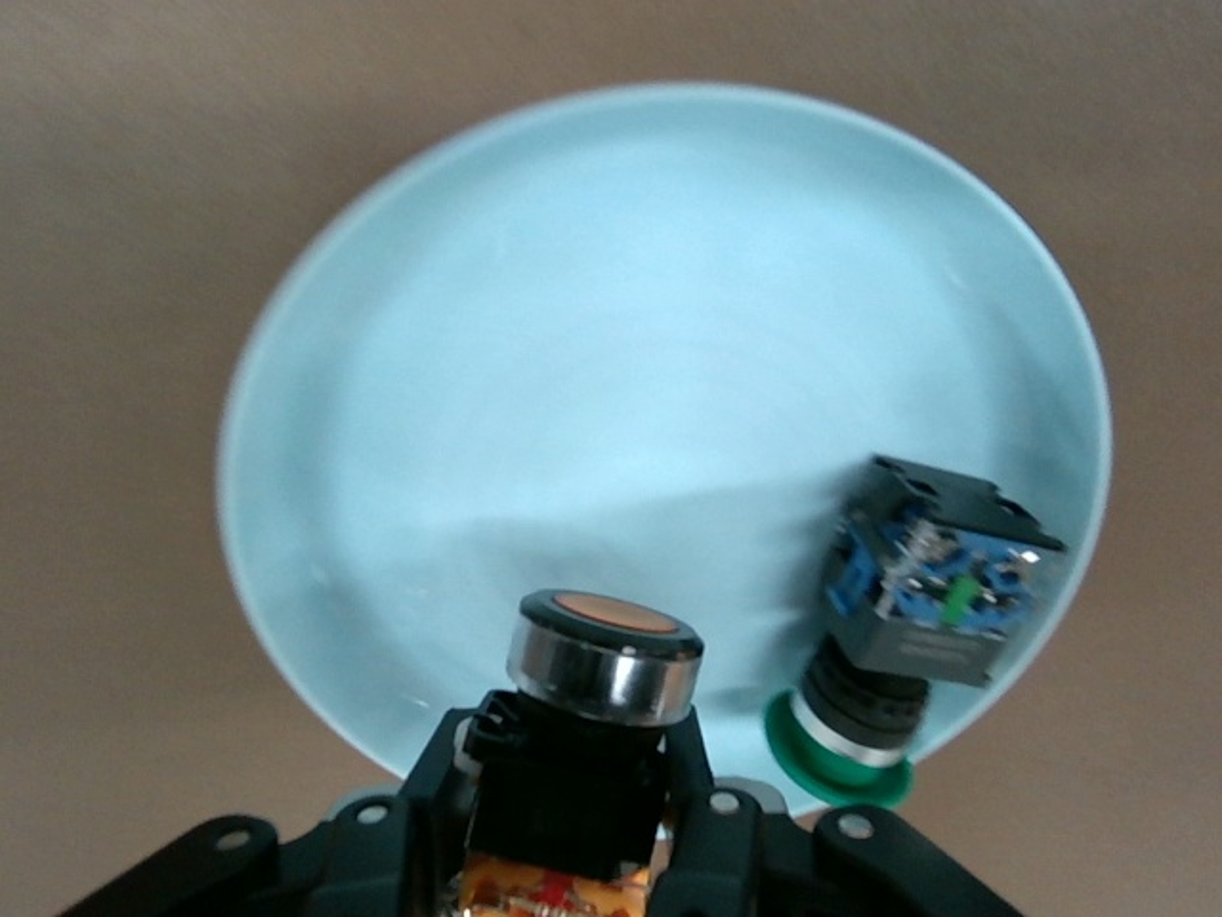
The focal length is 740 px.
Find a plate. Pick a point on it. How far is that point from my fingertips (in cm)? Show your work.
Where the fingertips would meet: pixel (570, 746), depth ~ 16.4 cm
Plate: pixel (604, 352), depth ~ 15.3 cm
Forward = object depth - fingertip depth = 15.3 - 16.4 = -1.1 cm
Right of the fingertips ~ 0.8 cm
Down from the fingertips ~ -8.6 cm
Total distance = sqrt(forward**2 + right**2 + down**2) = sqrt((-1.1)**2 + 0.8**2 + (-8.6)**2) = 8.7 cm
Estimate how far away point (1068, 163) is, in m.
0.140
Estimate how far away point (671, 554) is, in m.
0.177
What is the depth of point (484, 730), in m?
0.139
